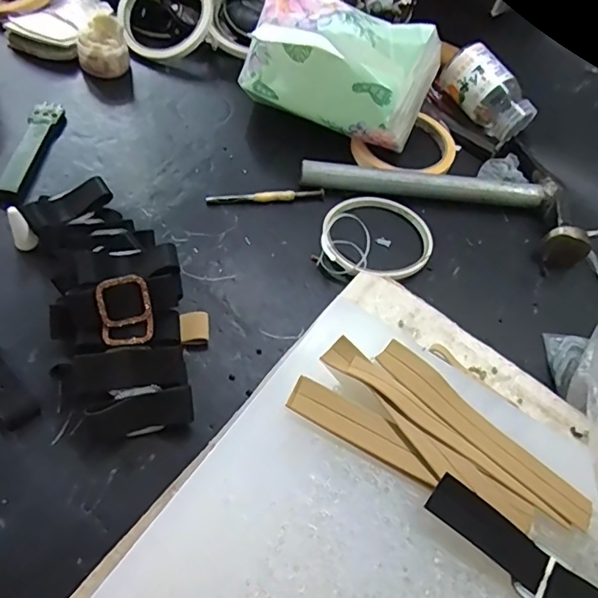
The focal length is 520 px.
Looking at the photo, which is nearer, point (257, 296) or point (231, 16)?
point (257, 296)

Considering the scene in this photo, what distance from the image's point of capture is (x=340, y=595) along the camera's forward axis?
9.16 inches

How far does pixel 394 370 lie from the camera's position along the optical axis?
0.291 metres

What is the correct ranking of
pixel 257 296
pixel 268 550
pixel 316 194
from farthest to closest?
pixel 316 194, pixel 257 296, pixel 268 550

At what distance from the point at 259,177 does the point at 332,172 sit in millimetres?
66

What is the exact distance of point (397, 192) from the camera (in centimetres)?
42.5

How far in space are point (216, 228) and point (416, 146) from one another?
20.6cm

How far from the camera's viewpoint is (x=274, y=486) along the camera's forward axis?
0.254 m

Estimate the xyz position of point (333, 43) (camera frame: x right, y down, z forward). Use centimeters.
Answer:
(2.6, -19.3, 38.6)

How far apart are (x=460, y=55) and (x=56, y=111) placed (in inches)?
13.99

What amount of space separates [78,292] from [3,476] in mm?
106

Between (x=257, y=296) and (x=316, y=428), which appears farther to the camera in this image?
(x=257, y=296)

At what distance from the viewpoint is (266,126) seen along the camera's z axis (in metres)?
0.467

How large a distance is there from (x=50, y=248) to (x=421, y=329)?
254mm

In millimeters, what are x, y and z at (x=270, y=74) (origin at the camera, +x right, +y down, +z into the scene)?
(-23, -184, 422)

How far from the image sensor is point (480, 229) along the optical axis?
429 millimetres

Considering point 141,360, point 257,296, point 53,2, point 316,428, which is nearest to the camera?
point 316,428

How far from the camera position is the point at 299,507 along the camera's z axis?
25.1 centimetres

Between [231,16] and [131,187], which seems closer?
[131,187]

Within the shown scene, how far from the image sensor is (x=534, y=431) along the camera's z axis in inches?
11.36

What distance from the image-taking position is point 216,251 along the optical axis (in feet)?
1.259

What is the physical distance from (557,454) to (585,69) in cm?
36.9

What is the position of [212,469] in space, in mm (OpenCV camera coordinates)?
(-42, 83, 255)
